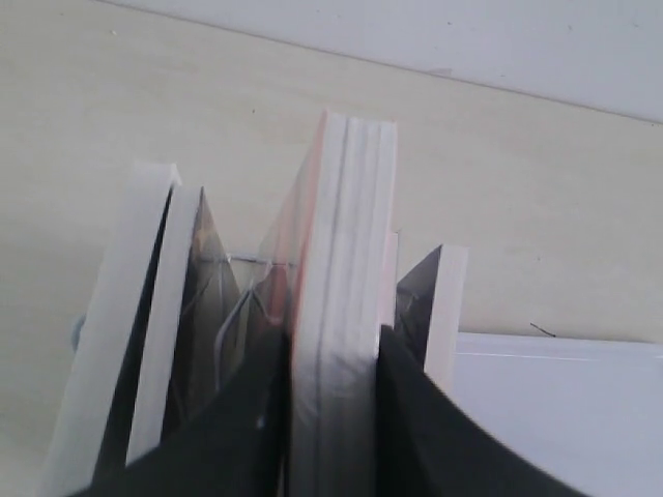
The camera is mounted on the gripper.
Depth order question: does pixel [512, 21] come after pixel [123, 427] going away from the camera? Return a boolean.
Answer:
True
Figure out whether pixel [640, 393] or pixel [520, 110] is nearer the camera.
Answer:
pixel [640, 393]
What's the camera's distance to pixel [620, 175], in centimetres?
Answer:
49.3
